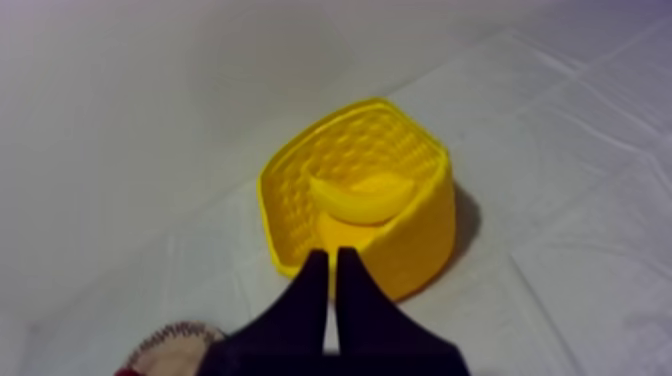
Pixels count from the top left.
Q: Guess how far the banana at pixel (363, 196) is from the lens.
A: 48.3 cm
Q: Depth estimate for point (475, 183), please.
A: 42.3 cm
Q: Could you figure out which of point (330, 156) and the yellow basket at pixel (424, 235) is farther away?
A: Point (330, 156)
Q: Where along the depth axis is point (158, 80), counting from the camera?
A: 54.4 cm
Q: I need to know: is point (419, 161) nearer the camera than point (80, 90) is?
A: Yes
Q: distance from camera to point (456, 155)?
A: 47.0 cm
